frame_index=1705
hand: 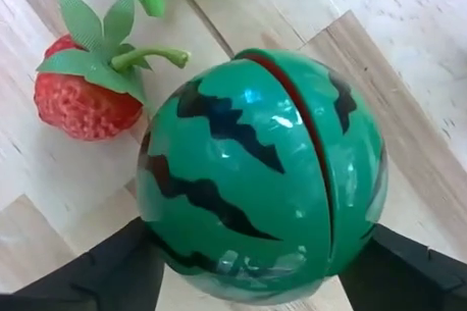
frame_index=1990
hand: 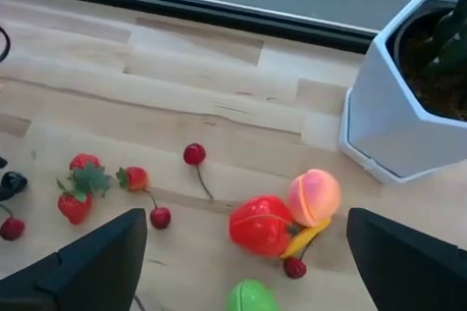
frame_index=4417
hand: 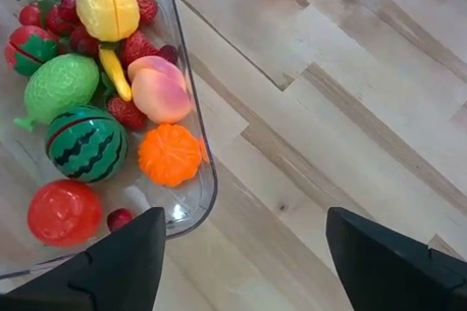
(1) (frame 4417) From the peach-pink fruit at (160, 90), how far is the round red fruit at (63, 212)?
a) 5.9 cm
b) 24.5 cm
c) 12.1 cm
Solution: c
